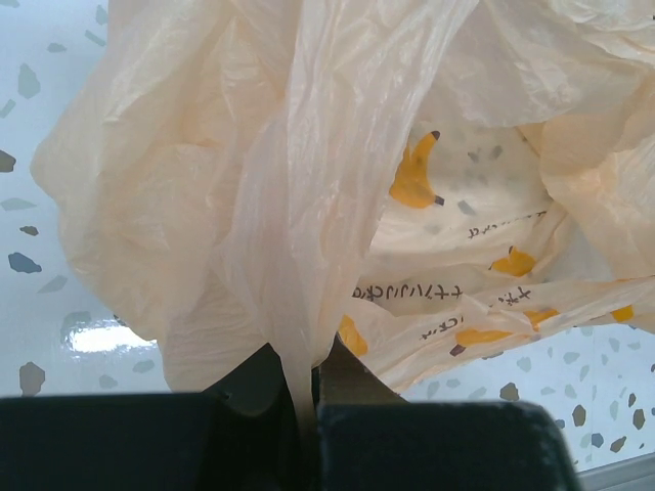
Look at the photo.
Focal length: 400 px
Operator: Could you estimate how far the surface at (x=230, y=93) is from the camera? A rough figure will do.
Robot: ~0.18 meters.
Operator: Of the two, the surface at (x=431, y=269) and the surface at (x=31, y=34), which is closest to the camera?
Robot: The surface at (x=31, y=34).
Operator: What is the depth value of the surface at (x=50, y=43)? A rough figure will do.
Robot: ~0.21 meters.
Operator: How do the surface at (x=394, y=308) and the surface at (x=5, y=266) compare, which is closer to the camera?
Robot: The surface at (x=5, y=266).
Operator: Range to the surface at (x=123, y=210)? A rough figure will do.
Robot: ~0.18 meters.
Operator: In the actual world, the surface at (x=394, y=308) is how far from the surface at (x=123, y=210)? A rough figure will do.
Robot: ~0.17 meters.
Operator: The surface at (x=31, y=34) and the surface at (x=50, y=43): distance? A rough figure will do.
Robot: ~0.01 meters.
